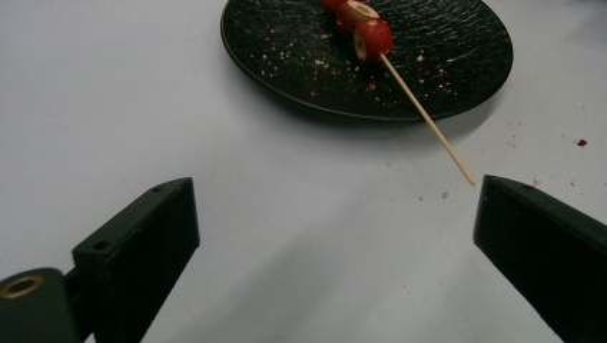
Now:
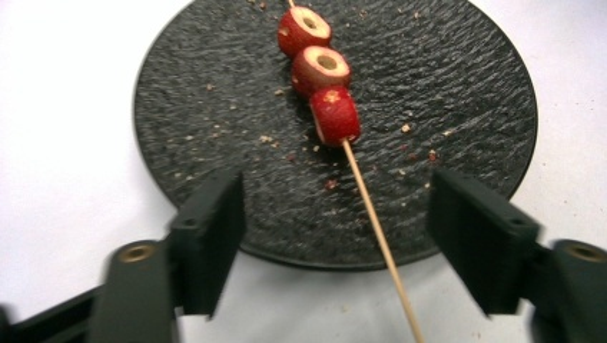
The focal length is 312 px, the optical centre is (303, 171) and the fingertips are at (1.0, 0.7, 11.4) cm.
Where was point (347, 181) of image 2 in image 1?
[383, 85]
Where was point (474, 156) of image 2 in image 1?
[471, 70]
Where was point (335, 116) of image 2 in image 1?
[376, 33]
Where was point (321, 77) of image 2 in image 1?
[361, 16]
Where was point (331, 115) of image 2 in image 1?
[373, 33]
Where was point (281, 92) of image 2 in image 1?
[325, 37]
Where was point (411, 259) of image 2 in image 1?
[440, 116]
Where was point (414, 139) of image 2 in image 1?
[427, 64]
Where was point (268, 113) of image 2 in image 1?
[318, 49]
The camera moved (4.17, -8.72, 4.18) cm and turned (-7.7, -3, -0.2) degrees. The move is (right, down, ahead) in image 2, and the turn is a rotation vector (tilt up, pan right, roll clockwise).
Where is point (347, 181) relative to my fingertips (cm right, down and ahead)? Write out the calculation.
In image 1: (383, 85)
Lens distortion: small
With the camera's turn undone = (383, 85) rotated by (7.7, 3, 0.2) degrees = (405, 36)
Disparity in y = 36 - 181 = -145 px
Pixels from centre = 36 - 171 = -135 px
Depth = (focal length × move down - pixels from centre × move ahead) / disparity = (312 × (-8.72) - (-135) × 4.18) / (-145) = (-2720.64 - (-564.3)) / (-145) = -2156.34 / (-145) = 14.9 cm
Right of the camera = (x - centre x) × depth / focal length = (347 - 303) × 14.9 / 312 = 2.1 cm
Down from the camera = (y - centre y) × depth / focal length = (181 - 171) × 14.9 / 312 = 0.5 cm
From the fingertips = (right, down, depth) - fingertips = (2.1, 0.5, 14.9) - (1.0, 0.7, 11.4) = (1.1, -0.2, 3.5) cm
Between the fingers? no
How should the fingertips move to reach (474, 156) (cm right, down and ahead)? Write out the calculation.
In image 1: (471, 70)
Lens distortion: small
With the camera's turn undone = (471, 70) rotated by (7.7, 3, 0.2) degrees = (504, 18)
Disparity in y = 18 - 156 = -138 px
Pixels from centre = 18 - 171 = -153 px
Depth = (focal length × move down - pixels from centre × move ahead) / disparity = (312 × (-8.72) - (-153) × 4.18) / (-138) = (-2720.64 - (-639.54)) / (-138) = -2081.1 / (-138) = 15.1 cm
Right of the camera = (x - centre x) × depth / focal length = (474 - 303) × 15.1 / 312 = 8.3 cm
Down from the camera = (y - centre y) × depth / focal length = (156 - 171) × 15.1 / 312 = -0.7 cm
From the fingertips = (right, down, depth) - fingertips = (8.3, -0.7, 15.1) - (1.0, 0.7, 11.4) = (7.3, -1.4, 3.7) cm
Between the fingers? no
